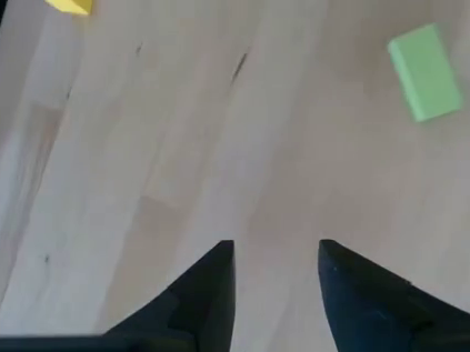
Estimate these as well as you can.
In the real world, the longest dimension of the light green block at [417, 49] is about 6 cm.
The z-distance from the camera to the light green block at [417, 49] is 25 cm.
